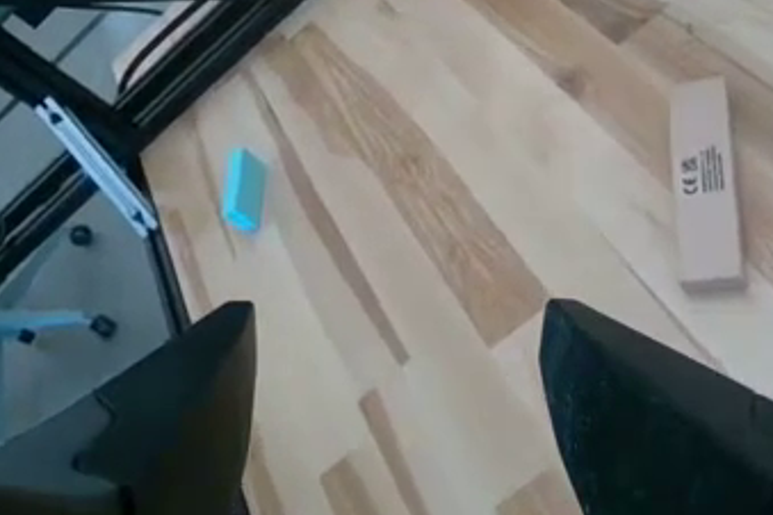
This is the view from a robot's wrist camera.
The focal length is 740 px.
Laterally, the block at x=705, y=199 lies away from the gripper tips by 18 centimetres right.
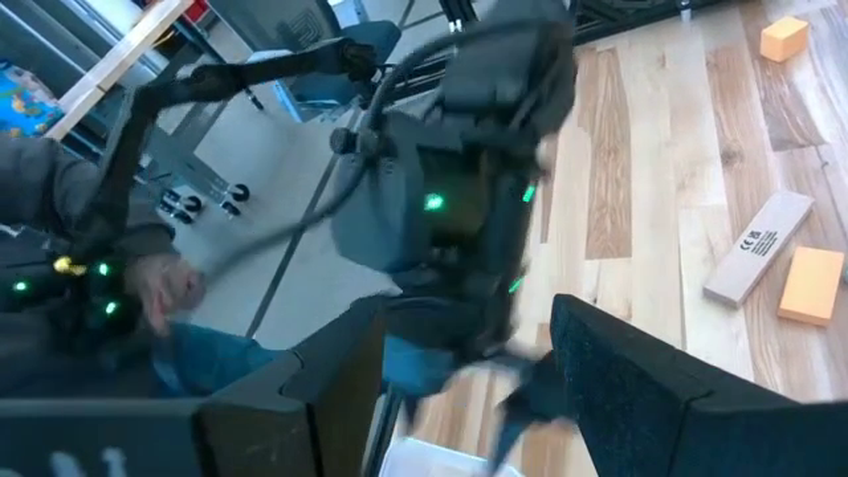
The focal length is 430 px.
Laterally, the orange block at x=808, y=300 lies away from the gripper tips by 29 centimetres right.
